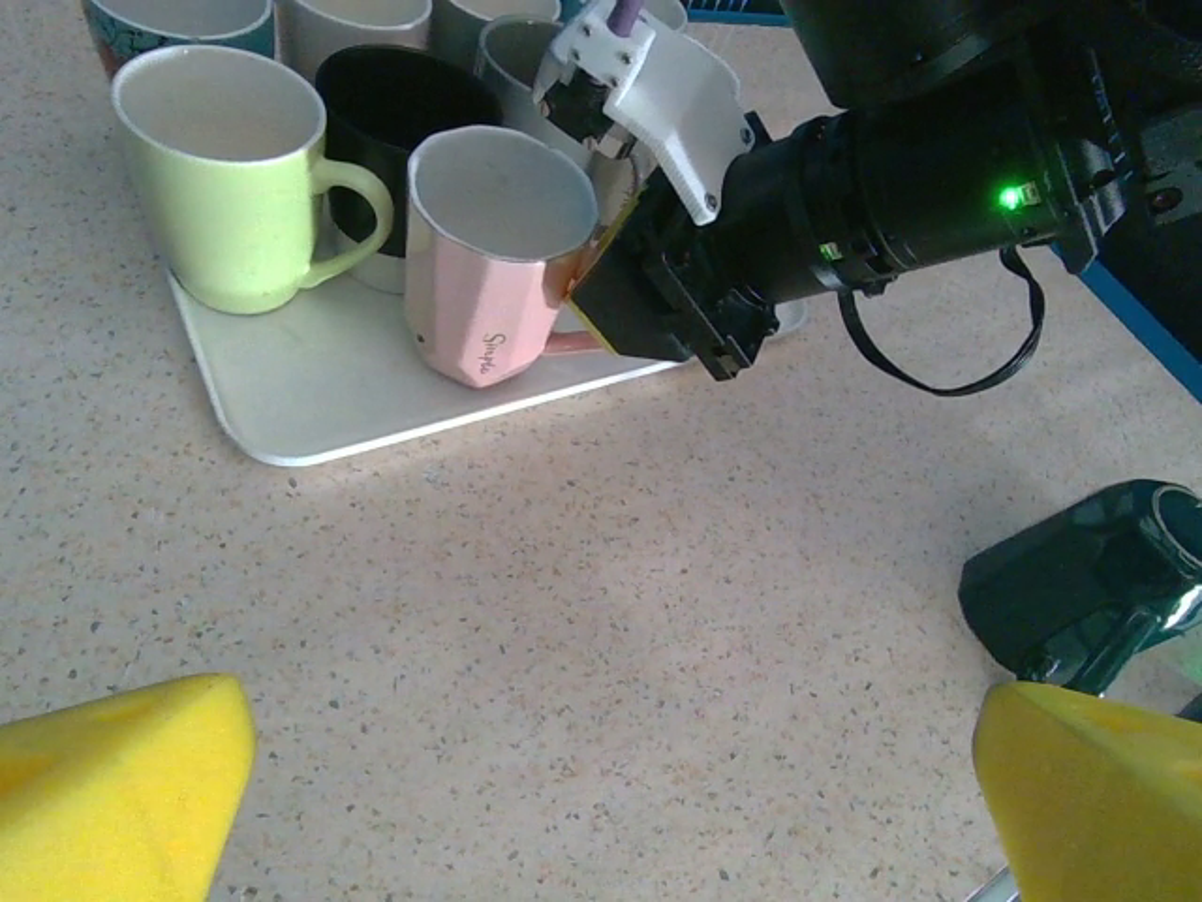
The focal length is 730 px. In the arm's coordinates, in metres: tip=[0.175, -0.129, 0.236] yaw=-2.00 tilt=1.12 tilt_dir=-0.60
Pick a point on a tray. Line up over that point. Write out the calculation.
Tray: pixel (322, 386)
Spot straight below the gripper: (417, 878)
Gap right in the image ≈ -0.080 m
Gap up in the image ≈ 0.213 m
Image right, in the arm's axes = (cos(yaw), sin(yaw)) = (cos(-2.00), sin(-2.00)) = (-0.416, -0.909)
Image up, in the arm's axes = (-sin(yaw), cos(yaw)) = (0.909, -0.416)
Move = gap right * image right + gap up * image up = -0.080 * (-0.416, -0.909) + 0.213 * (0.909, -0.416) = (0.227, -0.016) m
Target = tip + move = (0.175, -0.129) + (0.227, -0.016) = (0.402, -0.145) m
Length of the move = sqrt(0.227^2 + (-0.016)^2) = 0.228 m
Lined up already (within 0.02 m)? 0.228 >= 0.02, so no
